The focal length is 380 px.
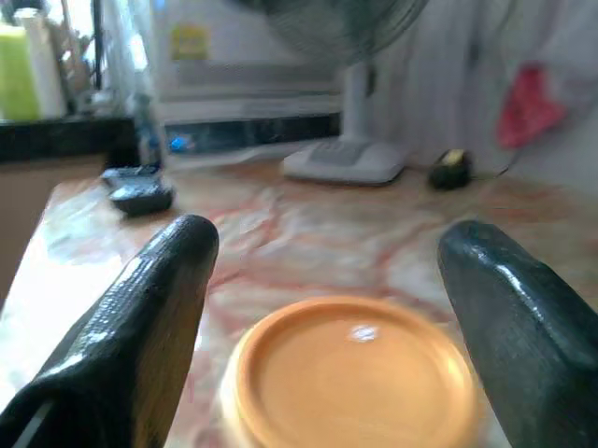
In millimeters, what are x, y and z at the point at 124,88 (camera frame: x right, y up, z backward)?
(-487, 369, -1037)

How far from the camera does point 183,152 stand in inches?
38.88

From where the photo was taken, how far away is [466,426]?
165 millimetres

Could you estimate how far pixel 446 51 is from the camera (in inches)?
34.54

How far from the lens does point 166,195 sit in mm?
593

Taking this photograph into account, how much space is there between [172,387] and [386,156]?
745 mm

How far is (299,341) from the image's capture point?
23.2 cm

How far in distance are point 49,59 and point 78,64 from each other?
0.207 ft

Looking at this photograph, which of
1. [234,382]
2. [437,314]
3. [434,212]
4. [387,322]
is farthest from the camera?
[434,212]

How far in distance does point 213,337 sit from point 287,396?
0.134m

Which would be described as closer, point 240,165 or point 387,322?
point 387,322

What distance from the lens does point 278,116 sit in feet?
3.526

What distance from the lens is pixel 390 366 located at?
0.694 ft

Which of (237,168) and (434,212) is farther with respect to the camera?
(237,168)

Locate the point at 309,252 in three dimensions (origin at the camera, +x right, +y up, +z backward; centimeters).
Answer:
(0.9, -3.6, -45.6)

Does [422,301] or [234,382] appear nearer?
[234,382]

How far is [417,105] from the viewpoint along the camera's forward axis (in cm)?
97.1

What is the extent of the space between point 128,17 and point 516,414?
1109 mm

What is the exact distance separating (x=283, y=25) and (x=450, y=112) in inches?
17.20

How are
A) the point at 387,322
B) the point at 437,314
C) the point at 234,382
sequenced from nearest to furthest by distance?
the point at 234,382
the point at 387,322
the point at 437,314

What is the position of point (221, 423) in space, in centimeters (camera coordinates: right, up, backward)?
(-5.0, -12.4, -23.3)

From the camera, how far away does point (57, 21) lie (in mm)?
934

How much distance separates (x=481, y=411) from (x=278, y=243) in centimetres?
33.3
